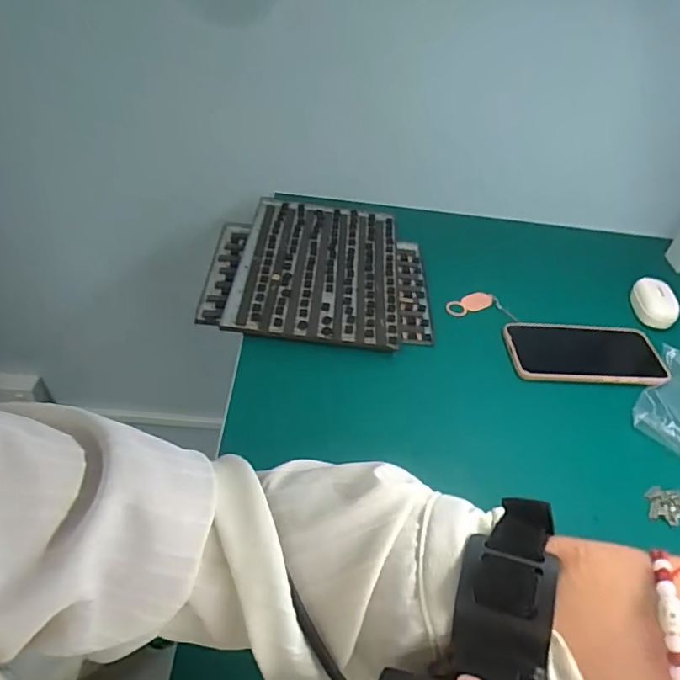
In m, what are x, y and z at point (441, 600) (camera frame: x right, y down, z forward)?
(0.040, 0.102, 0.207)

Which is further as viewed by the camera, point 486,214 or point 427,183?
point 486,214

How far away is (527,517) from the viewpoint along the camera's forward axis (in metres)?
0.232

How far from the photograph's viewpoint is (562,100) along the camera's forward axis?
1.758ft

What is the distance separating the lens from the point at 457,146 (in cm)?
55.6

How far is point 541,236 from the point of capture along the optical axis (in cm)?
78.2

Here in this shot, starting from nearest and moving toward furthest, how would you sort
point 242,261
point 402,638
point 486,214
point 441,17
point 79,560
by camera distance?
point 79,560, point 402,638, point 441,17, point 242,261, point 486,214

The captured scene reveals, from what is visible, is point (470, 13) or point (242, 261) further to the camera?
point (242, 261)

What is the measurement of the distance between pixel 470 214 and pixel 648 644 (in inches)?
24.49

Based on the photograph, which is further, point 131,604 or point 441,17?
point 441,17

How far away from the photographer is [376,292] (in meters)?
0.592

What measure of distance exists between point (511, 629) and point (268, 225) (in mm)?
541

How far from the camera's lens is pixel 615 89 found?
550 mm

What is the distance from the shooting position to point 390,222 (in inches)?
26.88

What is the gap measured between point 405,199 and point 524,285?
11.86 inches

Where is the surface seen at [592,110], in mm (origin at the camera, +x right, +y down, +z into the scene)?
(271, -245, 568)

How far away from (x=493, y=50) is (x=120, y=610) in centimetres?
42.9

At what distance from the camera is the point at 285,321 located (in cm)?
53.8

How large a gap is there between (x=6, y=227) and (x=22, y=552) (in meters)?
0.880

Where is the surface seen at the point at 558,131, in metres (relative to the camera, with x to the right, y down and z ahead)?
(0.240, -0.229, 0.584)

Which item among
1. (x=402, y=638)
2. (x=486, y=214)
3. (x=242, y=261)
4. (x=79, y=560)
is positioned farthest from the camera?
(x=486, y=214)

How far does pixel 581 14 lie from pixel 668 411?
36.8 cm

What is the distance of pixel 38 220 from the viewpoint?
0.883 meters
